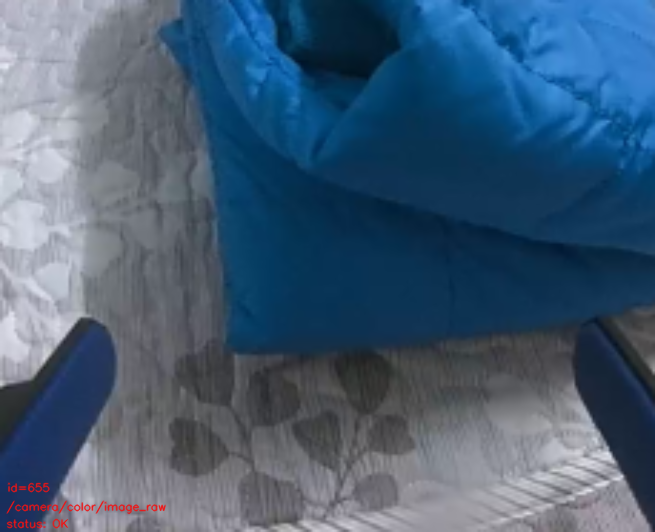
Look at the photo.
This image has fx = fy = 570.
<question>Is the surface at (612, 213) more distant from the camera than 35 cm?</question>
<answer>nope</answer>
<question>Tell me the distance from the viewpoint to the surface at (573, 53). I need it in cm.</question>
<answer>14.7 cm</answer>
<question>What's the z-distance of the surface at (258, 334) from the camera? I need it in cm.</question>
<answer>21.6 cm</answer>
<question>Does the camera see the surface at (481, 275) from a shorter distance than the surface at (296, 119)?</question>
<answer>nope</answer>
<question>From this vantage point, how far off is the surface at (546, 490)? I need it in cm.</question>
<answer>23.2 cm</answer>
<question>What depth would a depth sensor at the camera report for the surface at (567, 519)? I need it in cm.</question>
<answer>22.7 cm</answer>
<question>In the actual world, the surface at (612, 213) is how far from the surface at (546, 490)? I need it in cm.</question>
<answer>13.4 cm</answer>
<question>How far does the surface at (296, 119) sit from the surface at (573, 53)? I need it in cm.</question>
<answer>8.4 cm</answer>
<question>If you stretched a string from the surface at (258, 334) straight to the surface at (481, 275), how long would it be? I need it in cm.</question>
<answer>8.8 cm</answer>
